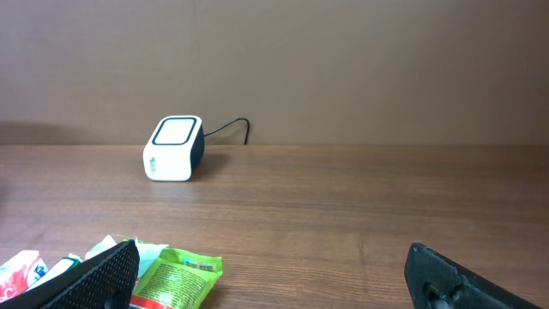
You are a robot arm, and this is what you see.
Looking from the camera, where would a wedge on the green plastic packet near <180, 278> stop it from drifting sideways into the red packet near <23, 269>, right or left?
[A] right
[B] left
B
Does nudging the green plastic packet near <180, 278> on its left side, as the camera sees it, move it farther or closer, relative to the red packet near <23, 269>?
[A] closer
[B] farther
B
